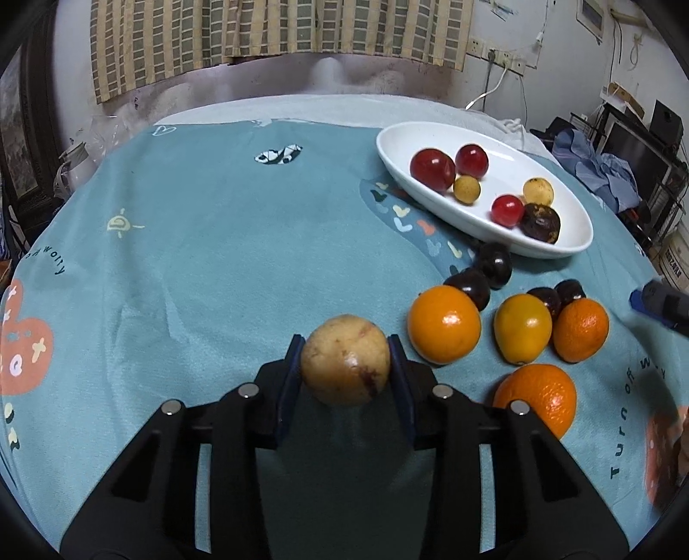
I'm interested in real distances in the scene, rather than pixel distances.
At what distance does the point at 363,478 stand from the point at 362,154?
0.962 feet

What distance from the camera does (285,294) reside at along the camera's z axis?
0.501ft

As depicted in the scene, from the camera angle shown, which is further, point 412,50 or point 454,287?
point 412,50

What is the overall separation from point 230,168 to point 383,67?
91.0 centimetres

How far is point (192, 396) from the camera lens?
10.5 centimetres

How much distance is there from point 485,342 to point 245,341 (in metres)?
0.138

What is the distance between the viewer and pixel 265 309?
0.477 ft

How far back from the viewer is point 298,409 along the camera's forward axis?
4.39 inches

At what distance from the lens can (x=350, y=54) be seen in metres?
0.737

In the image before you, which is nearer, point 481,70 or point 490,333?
point 490,333

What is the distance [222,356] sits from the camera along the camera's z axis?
0.405 ft

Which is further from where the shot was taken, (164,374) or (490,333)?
(490,333)

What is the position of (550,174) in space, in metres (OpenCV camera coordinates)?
(0.281, -0.135, 0.263)

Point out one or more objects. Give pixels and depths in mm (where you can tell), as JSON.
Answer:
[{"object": "striped curtain", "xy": [275, 30]}, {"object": "pale yellow round fruit", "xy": [345, 359], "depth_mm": 98}, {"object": "teal printed cloth", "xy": [215, 258], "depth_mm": 167}, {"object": "white oval plate", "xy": [495, 142], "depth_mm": 307}]

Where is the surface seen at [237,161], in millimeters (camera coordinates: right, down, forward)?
(-118, -124, 259)

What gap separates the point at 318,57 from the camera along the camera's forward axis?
733mm

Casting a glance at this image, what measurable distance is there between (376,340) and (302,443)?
0.194ft

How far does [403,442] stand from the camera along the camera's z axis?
4.06 inches
